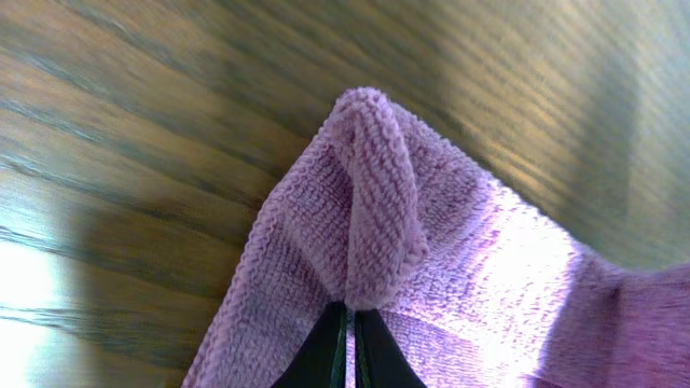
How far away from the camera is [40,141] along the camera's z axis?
0.068 m

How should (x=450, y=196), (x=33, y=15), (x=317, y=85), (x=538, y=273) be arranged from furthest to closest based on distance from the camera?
(x=538, y=273) > (x=450, y=196) > (x=317, y=85) > (x=33, y=15)

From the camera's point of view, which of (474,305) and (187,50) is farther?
(474,305)

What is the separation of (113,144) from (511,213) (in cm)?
12.6

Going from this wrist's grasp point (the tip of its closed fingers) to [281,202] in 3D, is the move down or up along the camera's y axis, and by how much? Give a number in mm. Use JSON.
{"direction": "up", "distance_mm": 32}

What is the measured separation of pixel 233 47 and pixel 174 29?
0.042 feet

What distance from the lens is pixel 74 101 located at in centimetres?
6.9

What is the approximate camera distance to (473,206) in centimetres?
12.1

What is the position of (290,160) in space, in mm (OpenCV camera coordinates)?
(-15, -9, 92)

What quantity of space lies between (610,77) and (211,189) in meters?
0.177

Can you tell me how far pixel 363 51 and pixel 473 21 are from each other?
4.4cm

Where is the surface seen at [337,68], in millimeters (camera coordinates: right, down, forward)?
(-3, -34, 95)

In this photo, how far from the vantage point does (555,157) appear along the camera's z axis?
147 millimetres

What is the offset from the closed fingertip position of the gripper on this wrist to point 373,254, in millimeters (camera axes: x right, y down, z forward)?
(8, -17, 1)

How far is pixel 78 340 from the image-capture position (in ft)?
0.248

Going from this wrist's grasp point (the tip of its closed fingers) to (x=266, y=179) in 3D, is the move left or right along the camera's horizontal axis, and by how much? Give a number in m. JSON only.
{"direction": "left", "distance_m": 0.020}

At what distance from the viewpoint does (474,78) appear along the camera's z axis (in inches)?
4.67

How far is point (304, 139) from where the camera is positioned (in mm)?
93

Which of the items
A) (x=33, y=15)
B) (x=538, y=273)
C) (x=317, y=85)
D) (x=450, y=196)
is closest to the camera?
(x=33, y=15)

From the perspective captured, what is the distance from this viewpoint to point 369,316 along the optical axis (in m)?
0.081

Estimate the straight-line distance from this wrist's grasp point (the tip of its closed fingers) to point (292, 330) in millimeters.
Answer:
15

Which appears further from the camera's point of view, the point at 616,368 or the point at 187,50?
the point at 616,368

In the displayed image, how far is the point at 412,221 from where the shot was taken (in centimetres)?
10.1

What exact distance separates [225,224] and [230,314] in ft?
0.073

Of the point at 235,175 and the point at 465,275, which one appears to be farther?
the point at 465,275

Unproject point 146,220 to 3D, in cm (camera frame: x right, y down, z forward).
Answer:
(-4.5, 0.6, 7.8)

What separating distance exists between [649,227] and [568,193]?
0.089 m
